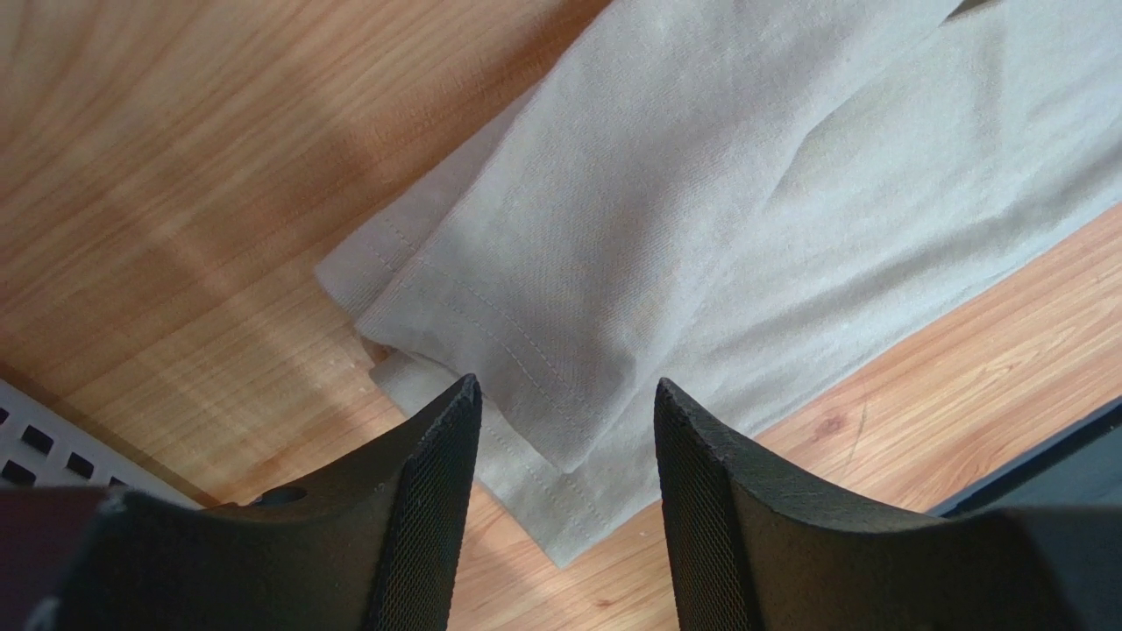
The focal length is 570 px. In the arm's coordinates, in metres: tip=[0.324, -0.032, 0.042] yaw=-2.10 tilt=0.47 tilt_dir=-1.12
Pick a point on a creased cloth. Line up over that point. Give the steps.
Creased cloth: pixel (777, 169)
Spot straight below the gripper: (554, 367)
Error right in the picture ≈ 0.063 m
Error up in the picture ≈ 0.051 m
Picture right, in the arm's axes = (cos(yaw), sin(yaw)) = (cos(-2.10), sin(-2.10)) = (-0.505, -0.863)
Picture up, in the arm's axes = (-sin(yaw), cos(yaw)) = (0.863, -0.505)
Move = error right * picture right + error up * picture up = 0.063 * (-0.505, -0.863) + 0.051 * (0.863, -0.505) = (0.012, -0.080) m
Target = tip + move = (0.324, -0.032) + (0.012, -0.080) = (0.336, -0.112) m
Length of the move = sqrt(0.012^2 + (-0.080)^2) = 0.081 m
Lined up before the move (within 0.02 m)? 0.081 >= 0.02, so no
